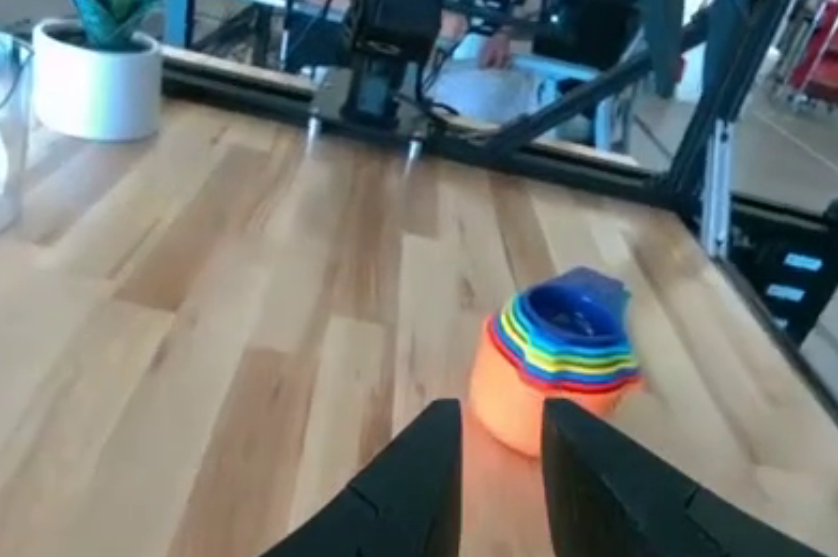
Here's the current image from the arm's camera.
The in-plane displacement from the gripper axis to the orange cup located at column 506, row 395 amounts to 0.020 m right and 0.107 m down.
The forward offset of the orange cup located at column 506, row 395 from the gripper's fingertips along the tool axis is 0.226 m.
